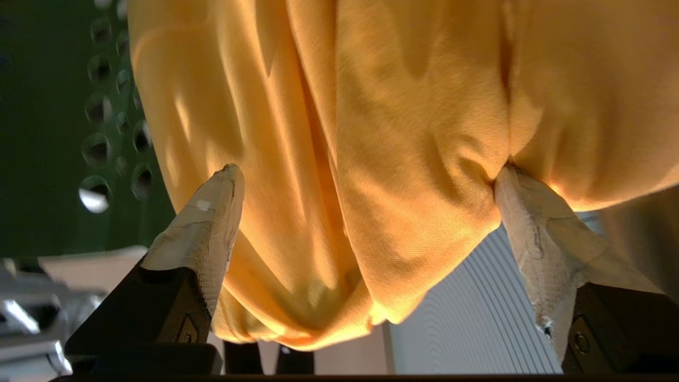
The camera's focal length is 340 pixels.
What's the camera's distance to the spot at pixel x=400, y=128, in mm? 117 mm
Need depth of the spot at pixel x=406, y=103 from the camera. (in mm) 117 mm
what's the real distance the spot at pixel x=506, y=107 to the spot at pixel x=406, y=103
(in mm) 32 mm
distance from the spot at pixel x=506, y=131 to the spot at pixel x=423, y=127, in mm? 27 mm
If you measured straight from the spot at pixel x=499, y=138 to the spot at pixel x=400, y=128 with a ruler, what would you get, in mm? 32 mm
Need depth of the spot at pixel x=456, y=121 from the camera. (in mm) 114 mm
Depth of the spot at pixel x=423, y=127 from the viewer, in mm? 117 mm
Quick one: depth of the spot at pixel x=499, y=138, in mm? 112 mm
